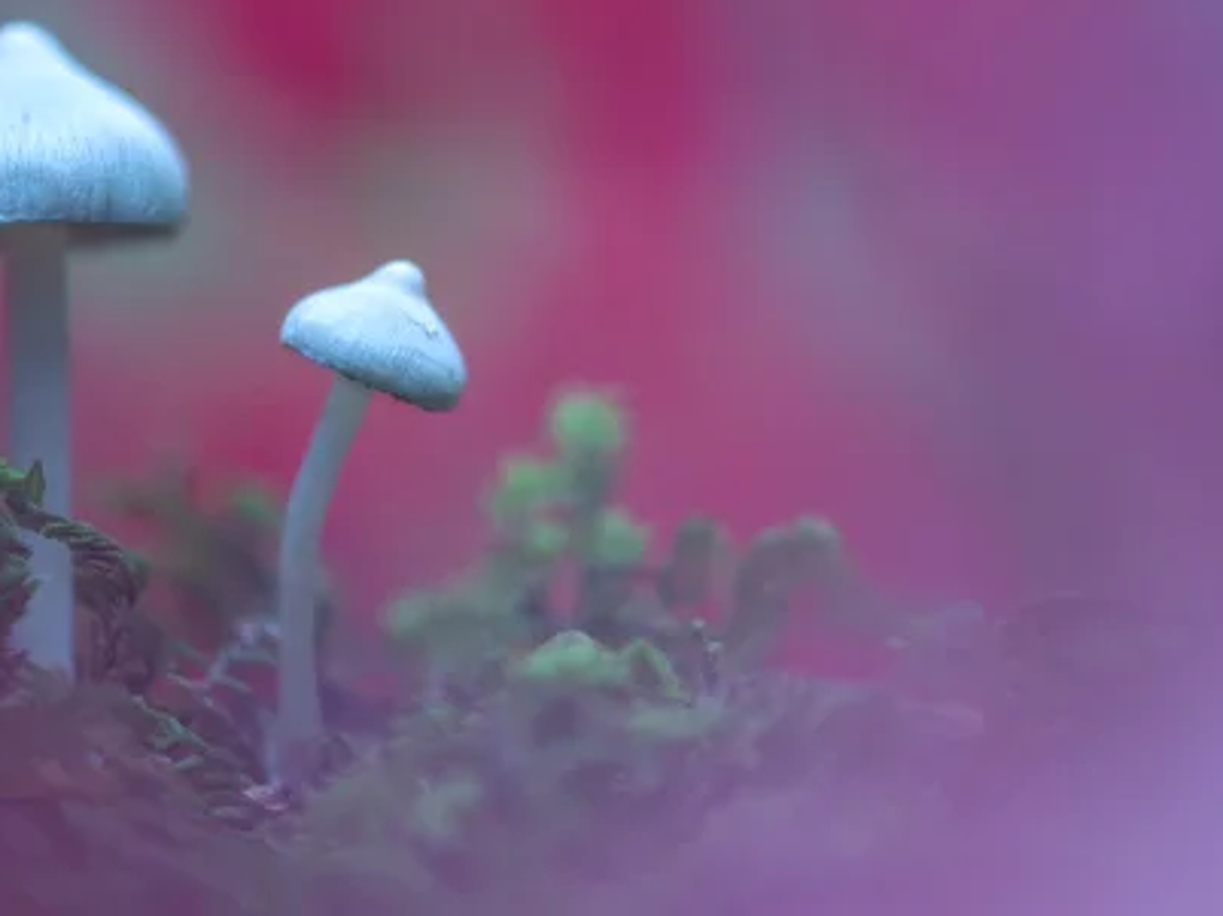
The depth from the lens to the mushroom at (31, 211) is 12.2 centimeters.
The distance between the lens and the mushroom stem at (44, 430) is 13.8 centimeters.
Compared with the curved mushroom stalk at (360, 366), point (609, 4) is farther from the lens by 6.2 centimeters.
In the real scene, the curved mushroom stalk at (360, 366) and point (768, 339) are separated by 7.5 centimeters, point to point.
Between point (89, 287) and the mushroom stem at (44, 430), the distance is 5.9 centimeters.
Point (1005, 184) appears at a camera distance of 18.0 centimeters.
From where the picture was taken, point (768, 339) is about 19.1 centimeters away.
